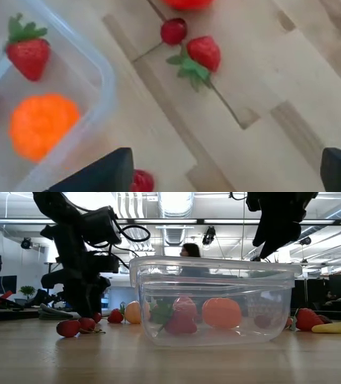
The surface at [92, 42] lies at roughly 295 mm from the camera.
Comparing the surface at [144, 139] and the surface at [116, 179], the more distant object is the surface at [144, 139].
Of the surface at [259, 182] and the surface at [119, 73], the one with the larger depth is the surface at [119, 73].
In camera coordinates, the surface at [128, 72] has a depth of 281 mm.
From where the picture was taken, the surface at [71, 61] is about 294 mm away.
